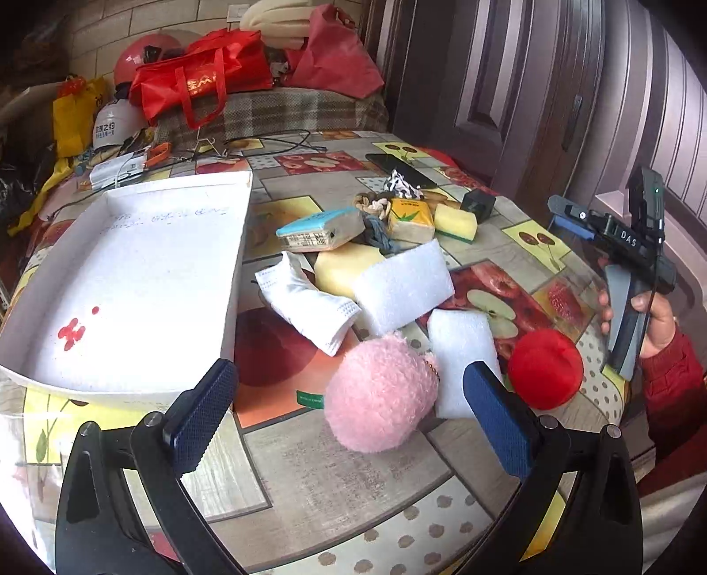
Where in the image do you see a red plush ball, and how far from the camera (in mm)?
[545,367], 149 mm

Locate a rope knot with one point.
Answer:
[370, 203]

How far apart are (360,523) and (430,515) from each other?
1.61 inches

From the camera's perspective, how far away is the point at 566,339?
16.0 cm

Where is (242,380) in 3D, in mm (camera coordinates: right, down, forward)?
(-72, 61, 166)

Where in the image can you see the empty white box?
(237, 264)

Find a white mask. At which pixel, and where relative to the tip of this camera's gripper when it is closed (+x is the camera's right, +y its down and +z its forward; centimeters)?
(304,300), offset (-3.1, -2.8, 5.4)

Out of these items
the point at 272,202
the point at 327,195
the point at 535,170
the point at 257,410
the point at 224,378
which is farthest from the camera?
the point at 535,170

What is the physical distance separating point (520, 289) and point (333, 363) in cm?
23.9

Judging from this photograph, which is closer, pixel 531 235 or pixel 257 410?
pixel 257 410

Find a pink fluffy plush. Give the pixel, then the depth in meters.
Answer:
(380, 393), 0.127 meters

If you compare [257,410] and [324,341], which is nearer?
[257,410]

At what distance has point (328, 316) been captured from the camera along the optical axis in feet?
0.579

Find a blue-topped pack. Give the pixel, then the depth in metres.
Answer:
(321, 229), 0.218 metres

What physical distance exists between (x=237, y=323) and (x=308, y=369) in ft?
0.224

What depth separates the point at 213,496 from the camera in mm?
107

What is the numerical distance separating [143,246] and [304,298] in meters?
0.225

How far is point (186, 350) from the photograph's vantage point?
16.9 cm

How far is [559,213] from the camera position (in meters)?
0.190

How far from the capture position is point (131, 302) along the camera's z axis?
18.8 centimetres

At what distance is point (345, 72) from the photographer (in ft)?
2.016

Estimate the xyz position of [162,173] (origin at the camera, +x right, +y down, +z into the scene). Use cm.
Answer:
(-38.4, -23.8, 42.4)

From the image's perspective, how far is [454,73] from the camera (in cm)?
68.2
